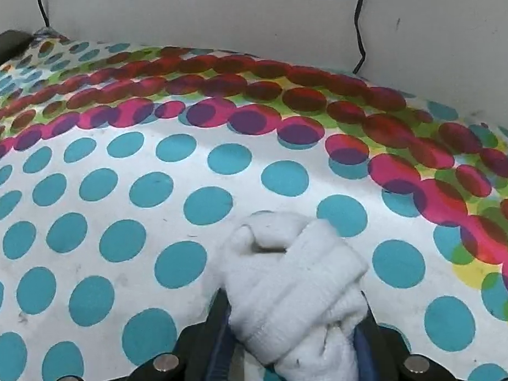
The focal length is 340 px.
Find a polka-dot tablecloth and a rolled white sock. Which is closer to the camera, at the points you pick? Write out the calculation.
Polka-dot tablecloth: pixel (72, 258), depth ≈ 13.4 cm
Rolled white sock: pixel (292, 286), depth ≈ 9.7 cm
Depths: 9.7 < 13.4
Closer to the camera: rolled white sock
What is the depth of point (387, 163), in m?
0.179
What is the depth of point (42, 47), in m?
0.291
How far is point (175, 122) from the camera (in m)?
0.197
